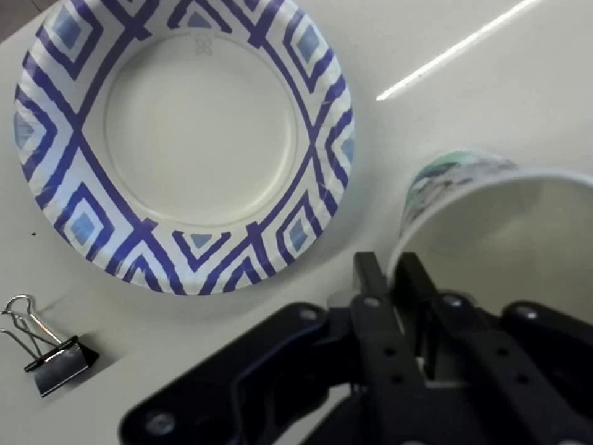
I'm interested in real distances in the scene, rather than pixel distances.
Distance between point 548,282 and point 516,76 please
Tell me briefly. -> Somewhere around 11.6 cm.
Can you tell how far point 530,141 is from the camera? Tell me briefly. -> Its depth is about 24.7 cm.
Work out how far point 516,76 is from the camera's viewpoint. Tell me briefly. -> Its depth is about 23.9 cm.
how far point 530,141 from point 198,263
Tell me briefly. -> roughly 19.0 cm
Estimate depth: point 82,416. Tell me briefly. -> 27.4 cm, roughly.
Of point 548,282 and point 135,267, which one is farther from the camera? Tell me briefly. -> That's point 135,267.
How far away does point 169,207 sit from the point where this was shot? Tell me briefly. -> Estimated at 24.6 cm.
